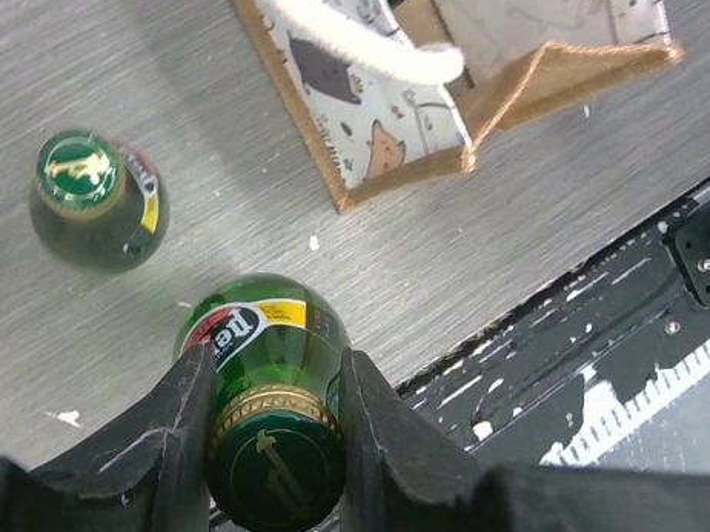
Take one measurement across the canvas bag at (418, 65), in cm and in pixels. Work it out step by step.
Actual size ≈ 22.5 cm
Edges: (266, 65), (669, 65)
Size in pixels = 669 − 266 = 403 px
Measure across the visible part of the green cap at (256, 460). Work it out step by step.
Actual size ≈ 1.8 cm
Edges: (208, 460), (343, 460)
Size in pixels = 343 − 208 = 135 px
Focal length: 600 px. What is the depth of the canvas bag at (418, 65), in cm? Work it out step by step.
Distance = focal length × actual size ÷ size in pixels = 600 × 22.5 ÷ 403 = 33.5 cm
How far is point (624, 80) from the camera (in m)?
0.301
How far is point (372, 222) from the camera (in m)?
0.412
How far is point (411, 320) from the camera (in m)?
0.421
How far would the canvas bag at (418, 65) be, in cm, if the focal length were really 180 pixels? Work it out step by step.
Distance = focal length × actual size ÷ size in pixels = 180 × 22.5 ÷ 403 = 10.0 cm
